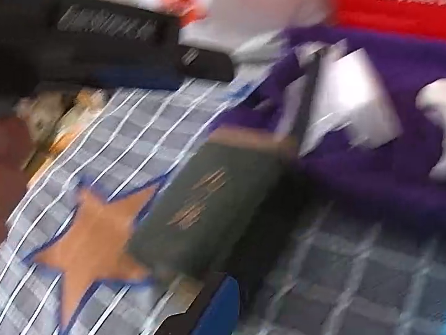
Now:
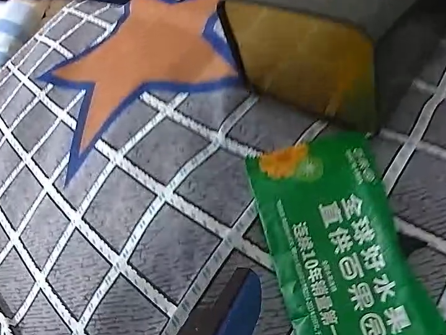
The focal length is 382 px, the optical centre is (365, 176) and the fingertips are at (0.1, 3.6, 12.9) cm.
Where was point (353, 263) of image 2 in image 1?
out of view
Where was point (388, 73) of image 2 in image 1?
[246, 273]
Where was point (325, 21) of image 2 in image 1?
[180, 271]
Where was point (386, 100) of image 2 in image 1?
[247, 294]
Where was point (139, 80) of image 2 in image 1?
[93, 275]
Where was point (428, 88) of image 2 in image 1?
[278, 280]
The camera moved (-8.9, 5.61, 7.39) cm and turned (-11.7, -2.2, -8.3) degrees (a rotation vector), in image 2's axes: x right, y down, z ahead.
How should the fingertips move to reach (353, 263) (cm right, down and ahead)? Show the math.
Same point in image 1: out of view, so can't triangulate
Estimated depth ~ 13.8 cm
Right of the camera = (x - centre x) * depth / focal length = (353 - 365) * 13.8 / 382 = -0.4 cm
Down from the camera = (y - centre y) * depth / focal length = (263 - 176) * 13.8 / 382 = 3.1 cm
From the fingertips = (right, down, depth) - fingertips = (-0.4, 3.1, 13.8) - (0.1, 3.6, 12.9) = (-0.5, -0.5, 0.9) cm
Would closing now pinch that exact spot? maybe
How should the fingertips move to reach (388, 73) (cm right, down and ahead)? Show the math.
Same point in image 1: (246, 273)
Lens distortion: too large to triangulate
Estimated depth ~ 15.0 cm
Right of the camera ~ 0.9 cm
Down from the camera ~ -4.2 cm
From the fingertips = (right, down, depth) - fingertips = (0.9, -4.2, 15.0) - (0.1, 3.6, 12.9) = (0.8, -7.8, 2.1) cm
Would closing now pinch that exact spot? no
